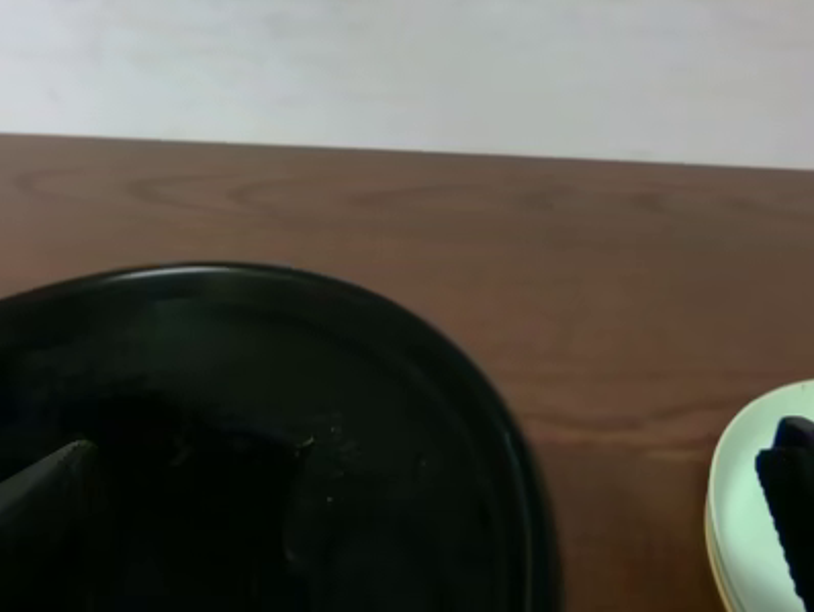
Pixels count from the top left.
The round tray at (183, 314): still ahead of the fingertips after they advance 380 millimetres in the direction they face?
No
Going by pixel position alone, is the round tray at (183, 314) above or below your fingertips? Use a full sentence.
The round tray at (183, 314) appears above the fingertips in the photo.
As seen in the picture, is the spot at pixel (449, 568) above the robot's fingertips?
No.
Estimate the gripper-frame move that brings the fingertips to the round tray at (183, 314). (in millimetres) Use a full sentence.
The fingertips will meet the round tray at (183, 314) after a gripper-frame move of 145 millimetres to the left, 135 millimetres down and 273 millimetres forward.
